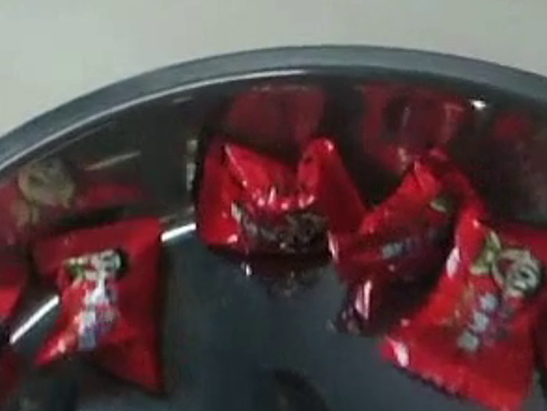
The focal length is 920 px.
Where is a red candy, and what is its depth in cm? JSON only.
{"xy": [467, 342], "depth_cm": 19.3}
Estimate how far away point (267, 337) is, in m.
0.210
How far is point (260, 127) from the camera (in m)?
0.210
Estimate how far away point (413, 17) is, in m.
0.253
